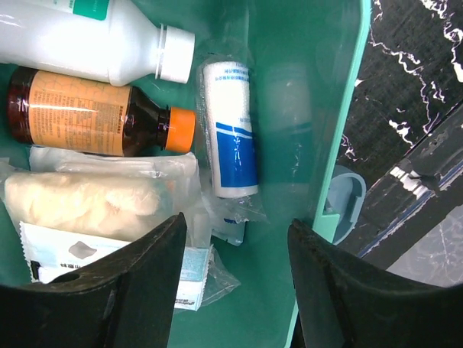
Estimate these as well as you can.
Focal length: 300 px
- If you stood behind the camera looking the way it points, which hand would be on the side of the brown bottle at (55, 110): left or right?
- Left
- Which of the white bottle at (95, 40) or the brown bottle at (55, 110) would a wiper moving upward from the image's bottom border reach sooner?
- The brown bottle
